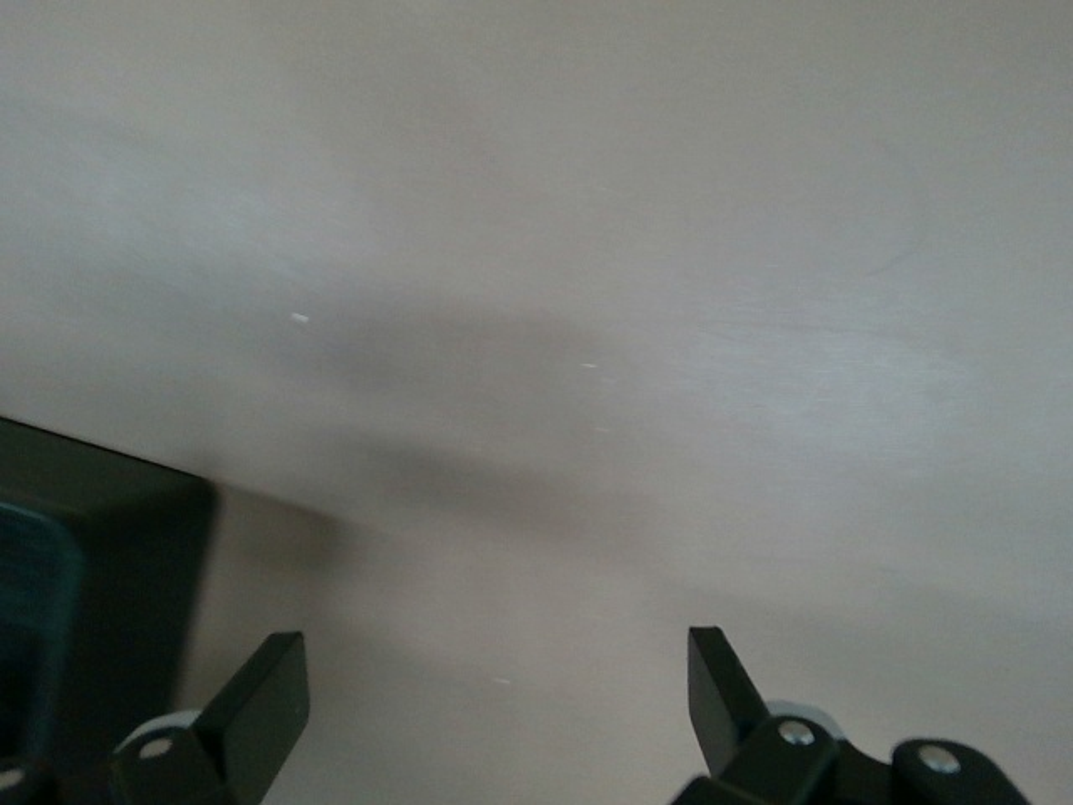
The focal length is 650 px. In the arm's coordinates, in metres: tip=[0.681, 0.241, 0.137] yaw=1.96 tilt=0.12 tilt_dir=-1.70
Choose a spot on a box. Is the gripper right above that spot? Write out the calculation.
Box: pixel (94, 587)
Spot straight below the gripper: (544, 517)
Error right in the image ≈ -0.156 m
Error up in the image ≈ -0.008 m
Image right, in the arm's axes = (cos(yaw), sin(yaw)) = (cos(1.96), sin(1.96)) = (-0.379, 0.925)
Image up, in the arm's axes = (-sin(yaw), cos(yaw)) = (-0.925, -0.379)
Move = error right × image right + error up × image up = -0.156 × (-0.379, 0.925) + (-0.008) × (-0.925, -0.379) = (0.067, -0.141) m
Goal = tip + move = (0.681, 0.241) + (0.067, -0.141) = (0.748, 0.100) m
Distance to move = √(0.067² + (-0.141)²) = 0.156 m
Lined up (within 0.02 m)? 0.156 ≥ 0.02, so no
